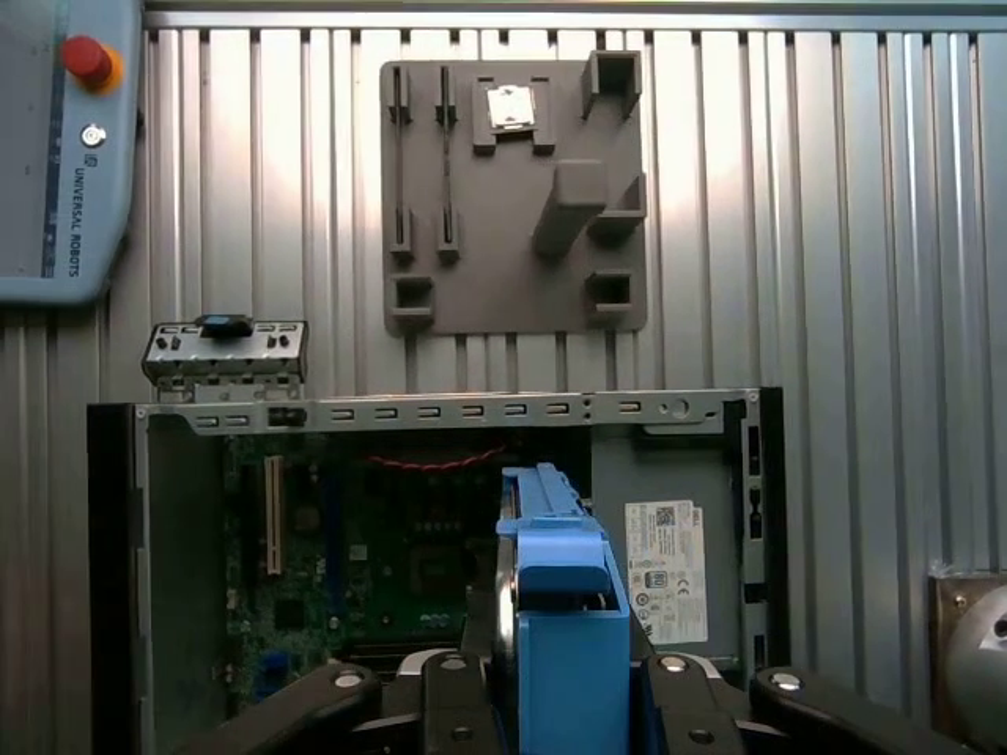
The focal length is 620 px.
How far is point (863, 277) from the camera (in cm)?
51.2
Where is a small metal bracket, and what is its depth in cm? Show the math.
Pixel: (217, 357)
Opposite edges: (143, 359), (306, 359)
Size in the image = 306 - 143 = 163 px
Physical size ≈ 9.1 cm
Distance = focal length · physical size / size in the image = 620 · 9.1 / 163 = 34.6 cm
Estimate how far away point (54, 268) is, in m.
0.448
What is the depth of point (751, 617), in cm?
33.0
